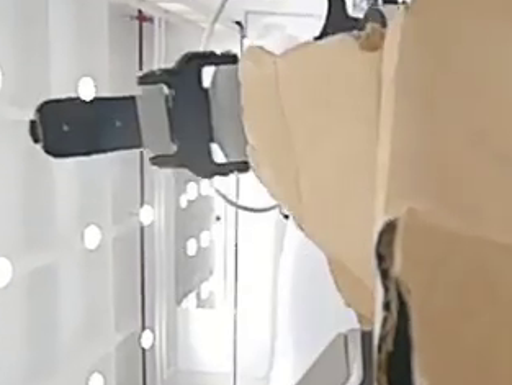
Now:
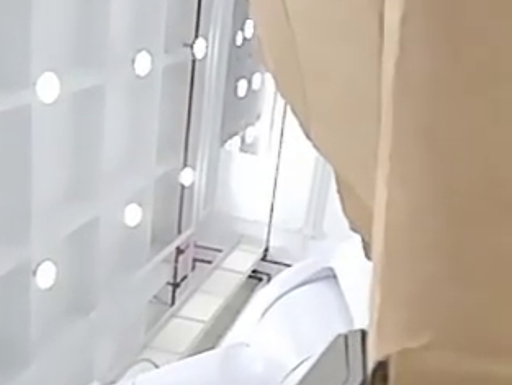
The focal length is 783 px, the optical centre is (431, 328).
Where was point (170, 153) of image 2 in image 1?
[128, 318]
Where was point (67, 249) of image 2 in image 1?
out of view
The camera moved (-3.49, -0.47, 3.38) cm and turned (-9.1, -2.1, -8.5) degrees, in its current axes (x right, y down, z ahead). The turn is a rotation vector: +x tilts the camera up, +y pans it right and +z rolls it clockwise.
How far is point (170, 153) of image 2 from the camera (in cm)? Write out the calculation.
In image 1: (128, 318)
Lens distortion: small
Corrected for the turn = (128, 318) rotated by (9.1, 2.1, 8.5) degrees = (169, 151)
Shift in y = 151 - 153 = -2 px, too small to triangulate
Estimated depth ≈ 690.8 cm
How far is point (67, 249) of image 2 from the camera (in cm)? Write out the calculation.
In image 1: out of view, so can't triangulate
Estimated depth ≈ 608.7 cm
